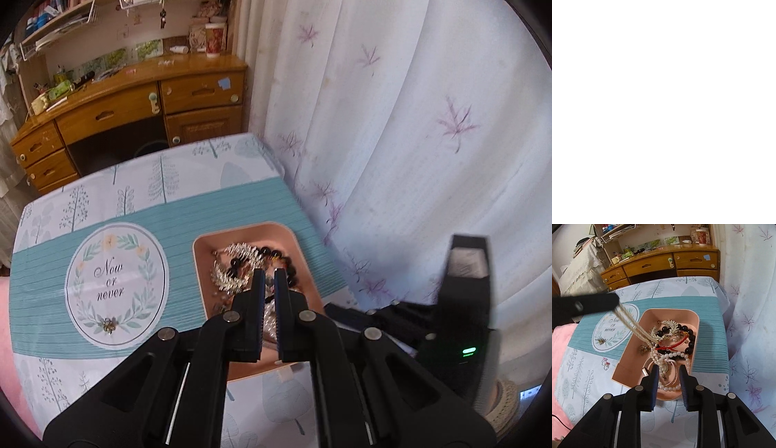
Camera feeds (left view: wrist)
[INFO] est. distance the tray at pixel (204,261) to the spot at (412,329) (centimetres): 24.9
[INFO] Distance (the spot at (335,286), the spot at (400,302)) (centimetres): 13.3
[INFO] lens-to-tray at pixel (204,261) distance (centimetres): 26.6
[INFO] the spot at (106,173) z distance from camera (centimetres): 36.4
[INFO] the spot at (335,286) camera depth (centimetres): 29.2
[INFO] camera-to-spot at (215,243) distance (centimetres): 28.4
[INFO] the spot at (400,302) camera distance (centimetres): 16.4
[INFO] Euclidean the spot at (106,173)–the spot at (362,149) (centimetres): 55.3
